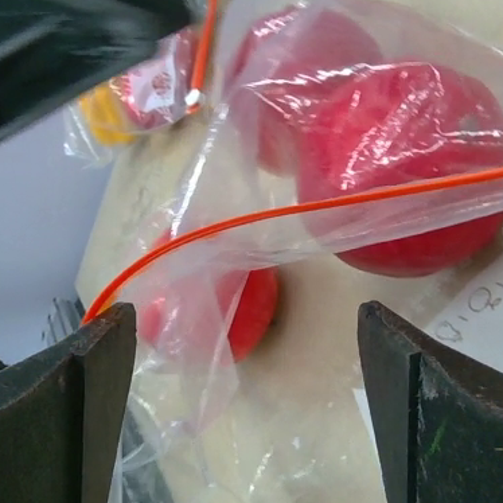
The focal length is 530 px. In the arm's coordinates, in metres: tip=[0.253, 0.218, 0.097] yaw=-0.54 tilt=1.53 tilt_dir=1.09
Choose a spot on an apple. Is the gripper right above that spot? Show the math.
Apple: pixel (257, 303)
Spot straight below the gripper: (453, 374)
Gap right in the picture ≈ -0.085 m
Gap up in the picture ≈ 0.062 m
Picture right, in the arm's axes = (cos(yaw), sin(yaw)) = (cos(-0.54), sin(-0.54)) = (0.858, -0.514)
Picture up, in the arm's axes = (-sin(yaw), cos(yaw)) = (0.514, 0.858)
Move = gap right × picture right + gap up × picture up = -0.085 × (0.858, -0.514) + 0.062 × (0.514, 0.858) = (-0.041, 0.097) m
Goal = tip + move = (0.253, 0.218) + (-0.041, 0.097) = (0.212, 0.315) m
Distance to move = √((-0.041)² + 0.097²) = 0.105 m
Lined up (within 0.02 m)? 0.105 ≥ 0.02, so no
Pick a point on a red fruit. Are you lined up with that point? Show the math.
Red fruit: pixel (299, 67)
Spot straight below the gripper: (453, 374)
Gap right in the picture ≈ 0.024 m (as if seen from straight overhead; perspective puts the point's pixel left of the landing spot)
Gap up in the picture ≈ 0.090 m
Picture right, in the arm's axes = (cos(yaw), sin(yaw)) = (cos(-0.54), sin(-0.54)) = (0.858, -0.514)
Picture up, in the arm's axes = (-sin(yaw), cos(yaw)) = (0.514, 0.858)
Move = gap right × picture right + gap up × picture up = 0.024 × (0.858, -0.514) + 0.090 × (0.514, 0.858) = (0.067, 0.065) m
Goal = tip + move = (0.253, 0.218) + (0.067, 0.065) = (0.320, 0.283) m
Distance to move = √(0.067² + 0.065²) = 0.093 m
Lined up (within 0.02 m)? 0.093 ≥ 0.02, so no
